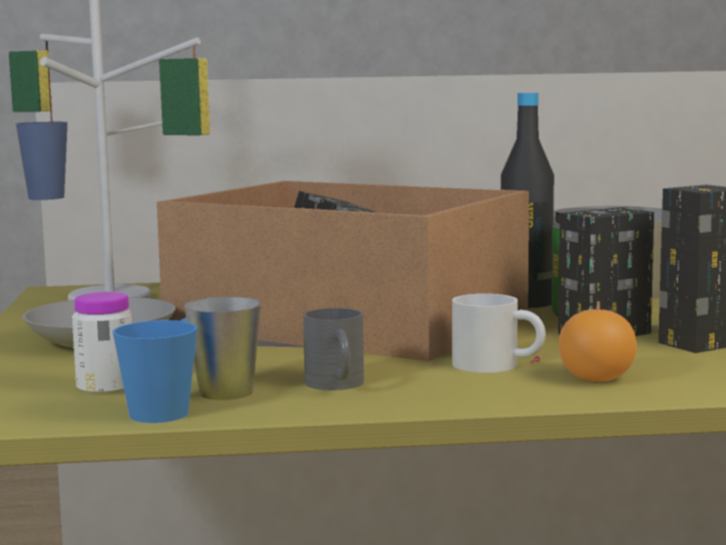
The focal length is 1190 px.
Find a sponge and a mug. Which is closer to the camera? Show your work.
Sponge: at (29, 81), depth ≈ 178.0 cm
Mug: at (490, 332), depth ≈ 134.1 cm
Depths: 134.1 < 178.0
Answer: mug
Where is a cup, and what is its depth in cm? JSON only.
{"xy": [225, 345], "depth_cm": 123.7}
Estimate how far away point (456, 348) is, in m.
1.368
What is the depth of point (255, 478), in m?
2.279
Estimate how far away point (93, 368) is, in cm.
127.0
